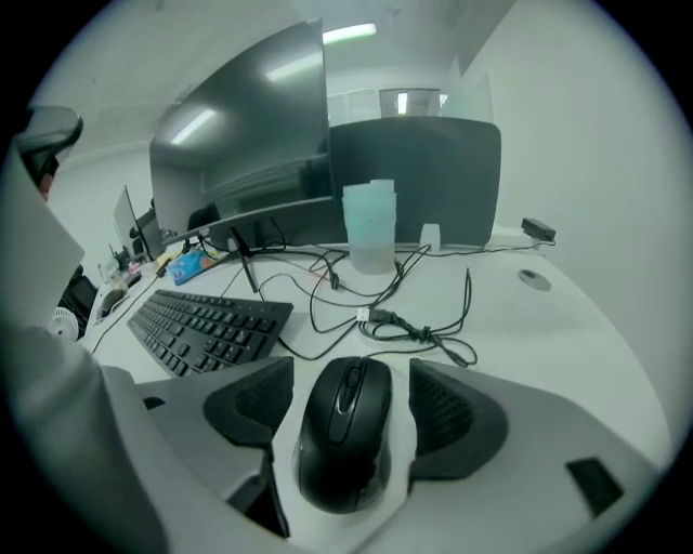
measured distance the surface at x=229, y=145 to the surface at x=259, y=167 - 104 millimetres
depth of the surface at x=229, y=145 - 272 millimetres
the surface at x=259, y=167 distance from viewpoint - 307 millimetres
